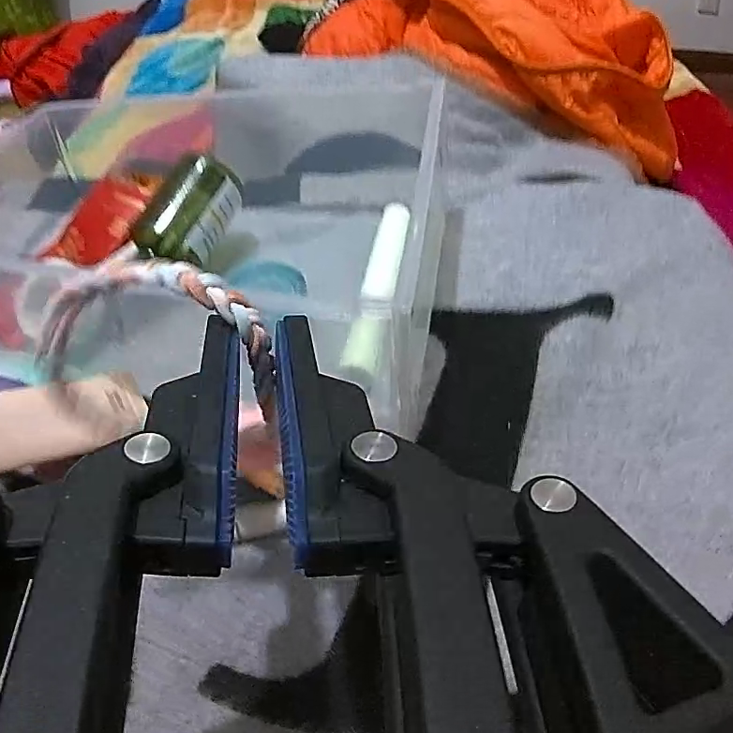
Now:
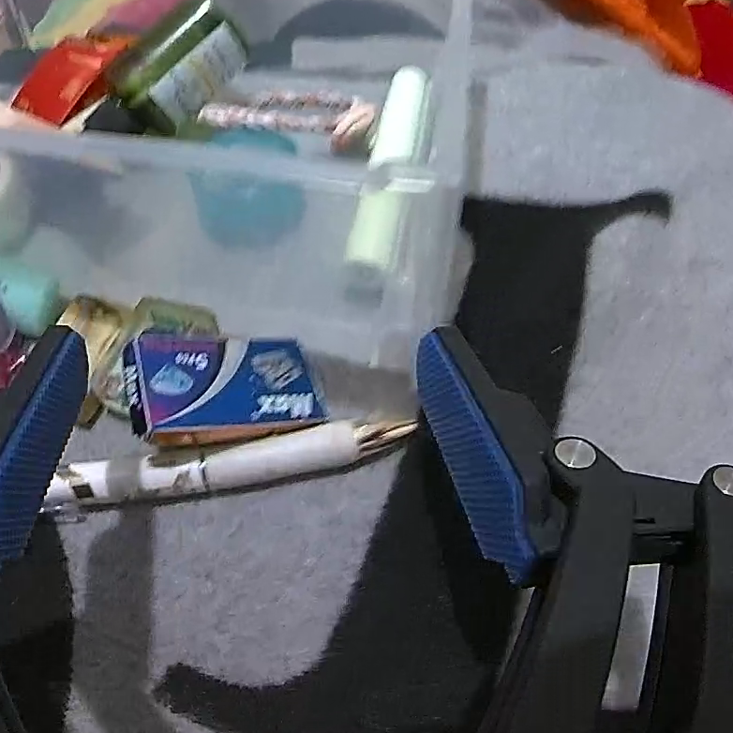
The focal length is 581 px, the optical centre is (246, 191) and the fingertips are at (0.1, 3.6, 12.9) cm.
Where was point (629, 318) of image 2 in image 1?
[573, 399]
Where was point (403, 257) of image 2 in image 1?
[382, 365]
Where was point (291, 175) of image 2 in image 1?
[293, 303]
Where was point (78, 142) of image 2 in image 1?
[122, 270]
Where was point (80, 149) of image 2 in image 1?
[123, 275]
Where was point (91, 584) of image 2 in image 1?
[149, 608]
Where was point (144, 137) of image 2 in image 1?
[177, 266]
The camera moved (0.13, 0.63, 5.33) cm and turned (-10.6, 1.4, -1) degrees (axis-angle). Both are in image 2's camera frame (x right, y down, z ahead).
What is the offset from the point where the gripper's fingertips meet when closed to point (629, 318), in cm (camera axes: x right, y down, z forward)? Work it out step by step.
Same point in image 1: (573, 399)
Lens distortion: too large to triangulate
Depth by eye ≈ 14.8 cm
Right of the camera ≈ 11.9 cm
Down from the camera ≈ 3.9 cm
From the fingertips = (right, down, depth) − fingertips = (11.9, 3.9, 14.8) − (0.1, 3.6, 12.9) = (11.8, 0.3, 1.9) cm
Between the fingers? no
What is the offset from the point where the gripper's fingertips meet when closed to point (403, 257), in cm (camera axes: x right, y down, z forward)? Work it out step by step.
Same point in image 1: (382, 365)
Lens distortion: small
With the camera's turn undone = (382, 365) rotated by (10.6, -1.4, 1) degrees = (360, 254)
Shift in x = 360 − 403 = -43 px
Pixels from centre = 360 − 246 = 114 px
Depth = (focal length × move right − pixels from centre × move ahead) ÷ shift = (581 × 0.13 − 114 × 5.33) ÷ (-43) = (75.53 − 607.62) ÷ (-43) = -532.09 ÷ (-43) = 12.4 cm
Right of the camera = (x − centre x) × depth ÷ focal length = (403 − 246) × 12.4 ÷ 581 = 3.4 cm
Down from the camera = (y − centre y) × depth ÷ focal length = (257 − 191) × 12.4 ÷ 581 = 1.4 cm
From the fingertips = (right, down, depth) − fingertips = (3.4, 1.4, 12.4) − (0.1, 3.6, 12.9) = (3.3, -2.2, -0.5) cm
Between the fingers? no
